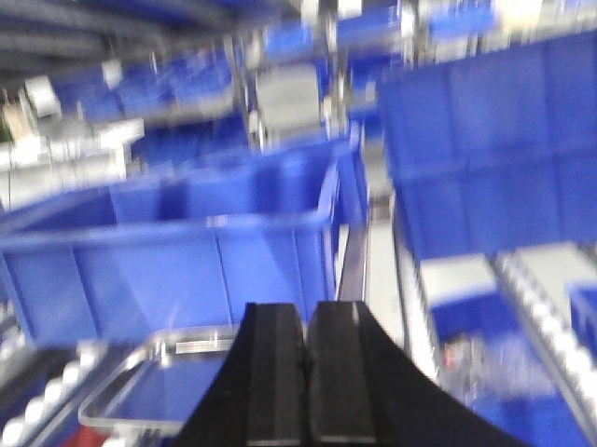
Of the two, pixel (451, 248) and the silver tray located at (154, 381), the one nearest the camera is the silver tray located at (154, 381).
Measured from the camera, the farther of pixel (130, 322) and pixel (426, 359) is pixel (130, 322).
A straight line from the silver tray located at (154, 381) to pixel (569, 201) would be 67.2 cm long.
